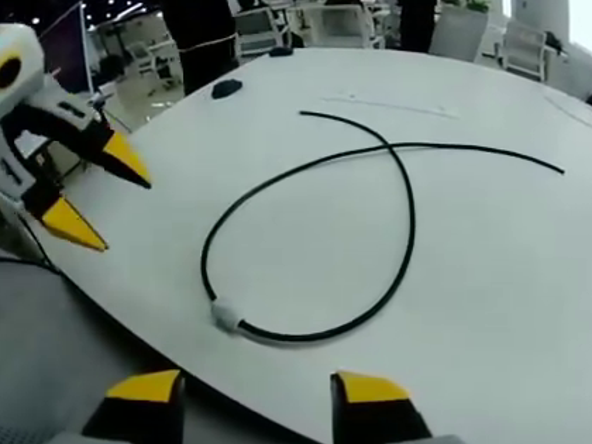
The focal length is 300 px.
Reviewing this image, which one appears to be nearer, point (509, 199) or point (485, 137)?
point (509, 199)

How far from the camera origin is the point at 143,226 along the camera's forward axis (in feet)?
1.216

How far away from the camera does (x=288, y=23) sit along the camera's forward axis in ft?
9.102

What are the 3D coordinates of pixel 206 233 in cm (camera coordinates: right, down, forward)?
(-10.6, 1.3, 34.2)

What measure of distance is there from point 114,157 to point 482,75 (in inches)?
39.22

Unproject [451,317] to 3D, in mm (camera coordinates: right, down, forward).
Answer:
(138, 79, 224)

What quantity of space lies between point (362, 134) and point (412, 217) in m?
0.206

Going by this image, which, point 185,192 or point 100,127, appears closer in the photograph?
point 100,127

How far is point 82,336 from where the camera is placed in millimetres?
245

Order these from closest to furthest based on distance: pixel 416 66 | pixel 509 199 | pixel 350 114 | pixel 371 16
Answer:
pixel 509 199
pixel 350 114
pixel 416 66
pixel 371 16

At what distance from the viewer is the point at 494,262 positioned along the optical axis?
0.257 metres

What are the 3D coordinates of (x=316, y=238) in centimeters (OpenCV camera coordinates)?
(2.2, 1.8, 31.3)

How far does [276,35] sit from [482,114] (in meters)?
2.620

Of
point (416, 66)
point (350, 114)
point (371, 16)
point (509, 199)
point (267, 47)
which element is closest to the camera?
point (509, 199)

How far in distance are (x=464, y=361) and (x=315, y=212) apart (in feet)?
0.737

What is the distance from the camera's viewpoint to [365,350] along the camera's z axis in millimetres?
217

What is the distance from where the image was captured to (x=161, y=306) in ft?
0.886

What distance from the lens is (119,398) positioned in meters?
0.071

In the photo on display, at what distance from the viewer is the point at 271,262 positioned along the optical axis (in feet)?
0.972

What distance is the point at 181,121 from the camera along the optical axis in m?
0.645

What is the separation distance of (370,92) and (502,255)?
477mm

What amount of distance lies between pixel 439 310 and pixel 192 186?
361mm

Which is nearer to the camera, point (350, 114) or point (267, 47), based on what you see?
point (350, 114)
